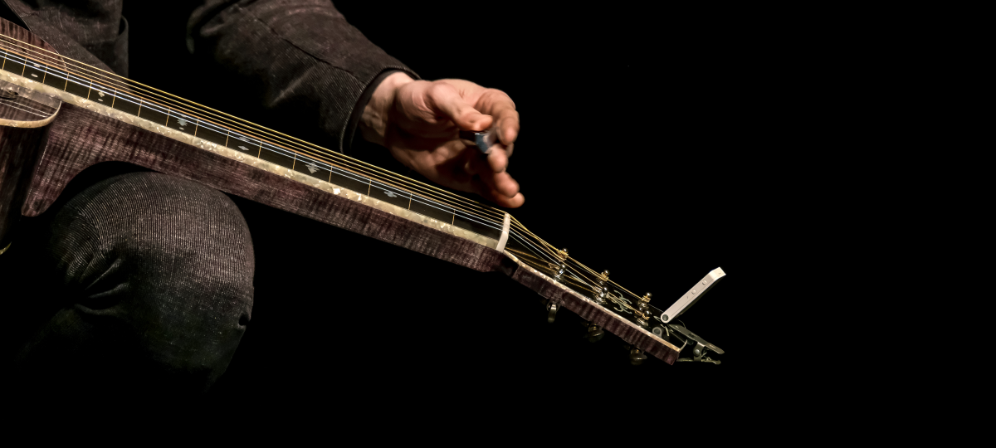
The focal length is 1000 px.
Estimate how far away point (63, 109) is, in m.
0.656
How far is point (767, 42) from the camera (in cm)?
98.1
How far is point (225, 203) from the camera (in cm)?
70.3
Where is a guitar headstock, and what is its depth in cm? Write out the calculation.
Pixel: (609, 302)
Edge pixels: (504, 250), (721, 353)
Size in the image = √((721 − 504)² + (353 − 250)²) = 240 px
Real size ≈ 18.5 cm
Distance from the camera = focal length × real size / size in the image = 1000 × 18.5 / 240 = 77.1 cm
